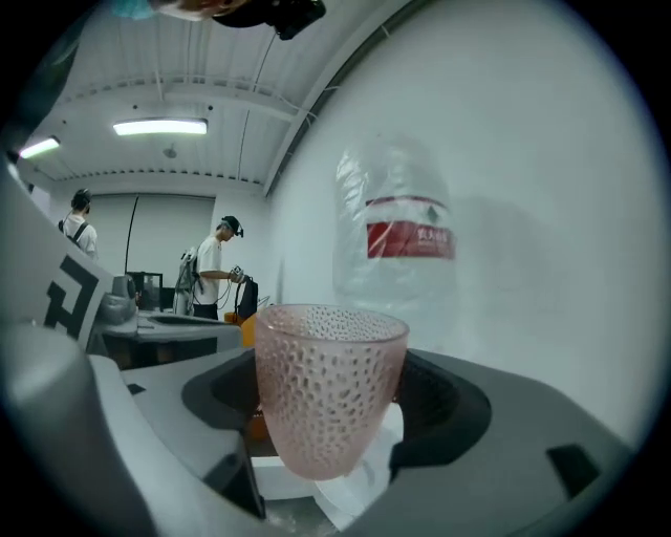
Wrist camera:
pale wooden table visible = false
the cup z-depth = 0.05 m
